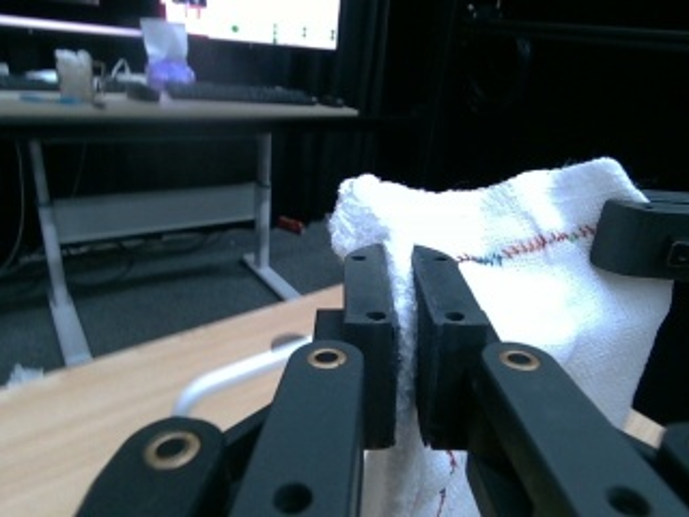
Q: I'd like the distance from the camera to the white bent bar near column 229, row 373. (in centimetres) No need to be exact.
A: 48 centimetres
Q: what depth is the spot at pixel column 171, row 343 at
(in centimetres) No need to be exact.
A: 52 centimetres
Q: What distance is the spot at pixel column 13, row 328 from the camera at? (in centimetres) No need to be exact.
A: 150 centimetres
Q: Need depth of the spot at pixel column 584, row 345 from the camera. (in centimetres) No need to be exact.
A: 14 centimetres
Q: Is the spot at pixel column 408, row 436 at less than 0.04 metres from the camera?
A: No
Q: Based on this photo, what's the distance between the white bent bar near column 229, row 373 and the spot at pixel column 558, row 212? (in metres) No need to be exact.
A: 0.40 metres
